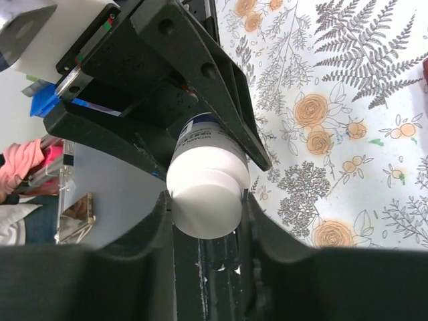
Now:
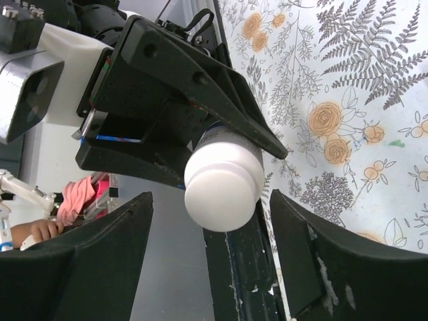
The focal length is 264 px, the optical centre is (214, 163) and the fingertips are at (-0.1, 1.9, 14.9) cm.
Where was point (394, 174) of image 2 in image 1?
[370, 170]
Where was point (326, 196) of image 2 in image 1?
[304, 184]
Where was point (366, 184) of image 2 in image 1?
[343, 177]
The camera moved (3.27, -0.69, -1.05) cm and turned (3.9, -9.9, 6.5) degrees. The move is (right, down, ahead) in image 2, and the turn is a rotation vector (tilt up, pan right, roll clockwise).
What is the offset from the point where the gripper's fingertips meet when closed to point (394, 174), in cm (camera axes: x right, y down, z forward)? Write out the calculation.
Match in image 1: (370, 170)
Lens distortion: small
With the camera's turn undone = (370, 170) rotated by (-3.9, 9.9, -6.5) degrees = (440, 167)
Shift in x = 440 - 394 = 46 px
Pixels from centre = 440 - 214 = 226 px
Depth = (focal length * move right - pixels from centre * move ahead) / shift = (264 * 3.27 - 226 * (-1.05)) / 46 = (863.28 - (-237.3)) / 46 = 1100.58 / 46 = 23.9 cm
Right of the camera ≈ 16.5 cm
Down from the camera ≈ 1.1 cm
From the fingertips = (right, down, depth) - fingertips = (16.5, 1.1, 23.9) - (-0.1, 1.9, 14.9) = (16.6, -0.8, 9.0) cm
Is that point where the fingertips would close? no
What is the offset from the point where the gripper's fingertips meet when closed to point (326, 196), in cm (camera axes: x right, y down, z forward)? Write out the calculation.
Match in image 1: (304, 184)
Lens distortion: small
With the camera's turn undone = (304, 184) rotated by (-3.9, 9.9, -6.5) degrees = (363, 191)
Shift in x = 363 - 326 = 37 px
Pixels from centre = 363 - 214 = 149 px
Depth = (focal length * move right - pixels from centre * move ahead) / shift = (264 * 3.27 - 149 * (-1.05)) / 37 = (863.28 - (-156.45)) / 37 = 1019.73 / 37 = 27.6 cm
Right of the camera ≈ 11.9 cm
Down from the camera ≈ 3.5 cm
From the fingertips = (right, down, depth) - fingertips = (11.9, 3.5, 27.6) - (-0.1, 1.9, 14.9) = (12.0, 1.6, 12.7) cm
Is that point where the fingertips would close? no
